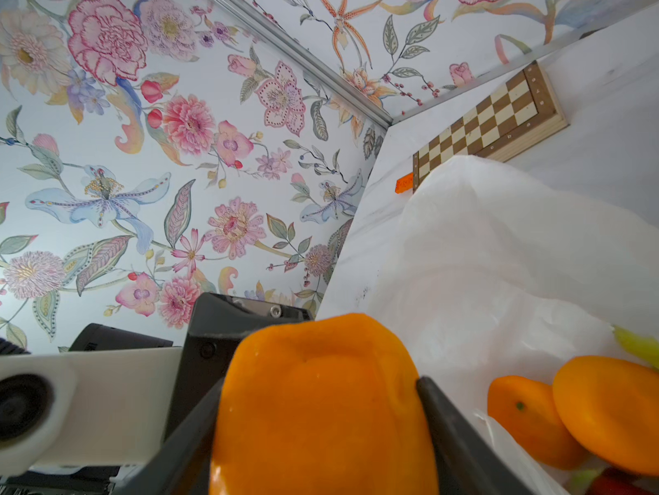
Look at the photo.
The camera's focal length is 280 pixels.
Which lies at a shorter distance from the camera: the surface at (x=621, y=78) or the surface at (x=398, y=87)? Reply in plain English.
The nearer one is the surface at (x=621, y=78).
